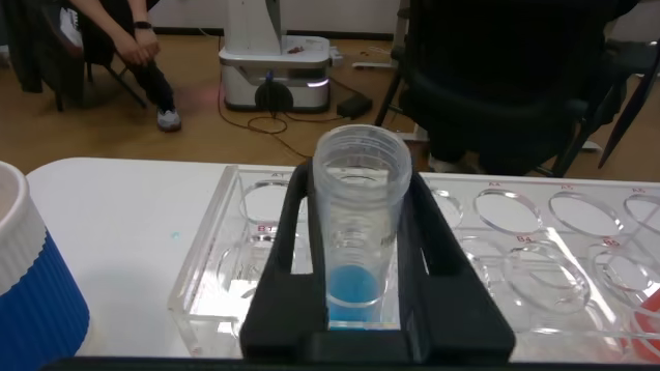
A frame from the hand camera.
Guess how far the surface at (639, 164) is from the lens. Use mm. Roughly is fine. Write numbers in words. one thousand five hundred fifty-seven millimetres
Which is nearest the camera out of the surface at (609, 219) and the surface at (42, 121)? the surface at (609, 219)
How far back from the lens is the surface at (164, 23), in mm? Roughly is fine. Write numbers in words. two thousand seven hundred seventy-two millimetres
